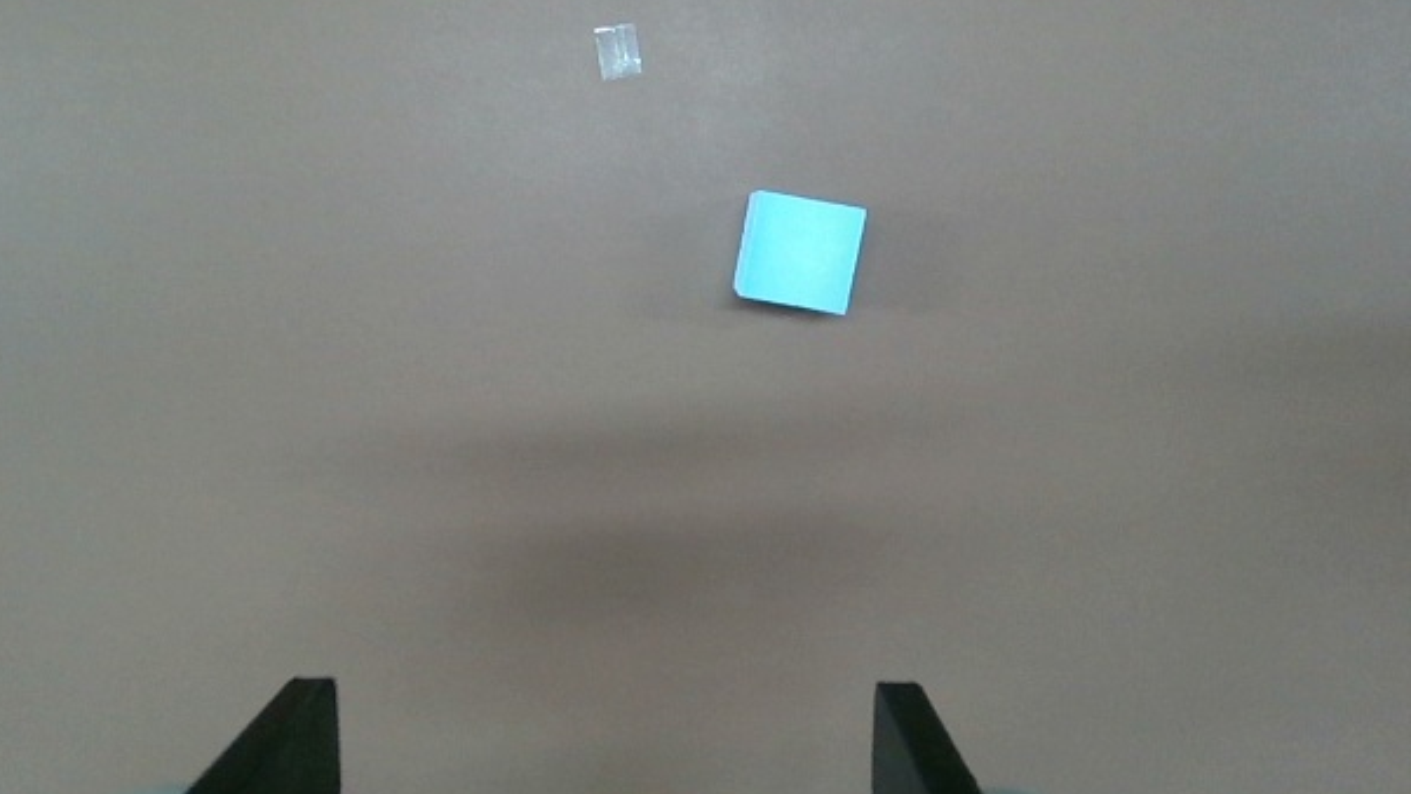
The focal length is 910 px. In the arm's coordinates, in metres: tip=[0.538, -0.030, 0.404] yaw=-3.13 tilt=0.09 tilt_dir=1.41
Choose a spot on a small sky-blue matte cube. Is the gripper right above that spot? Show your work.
Small sky-blue matte cube: pixel (797, 257)
Where the gripper would land: (660, 343)
Gap right in the image ~ 0.082 m
Gap up in the image ~ 0.053 m
Image right, in the arm's axes = (cos(yaw), sin(yaw)) = (cos(-3.13), sin(-3.13)) = (-1.000, -0.012)
Image up, in the arm's axes = (-sin(yaw), cos(yaw)) = (0.012, -1.000)
Move = gap right * image right + gap up * image up = 0.082 * (-1.000, -0.012) + 0.053 * (0.012, -1.000) = (-0.081, -0.054) m
New position = tip + move = (0.538, -0.030) + (-0.081, -0.054) = (0.457, -0.084) m
Length of the move = sqrt((-0.081)**2 + (-0.054)**2) = 0.097 m
Lined up (within 0.02 m)? 0.097 >= 0.02, so no
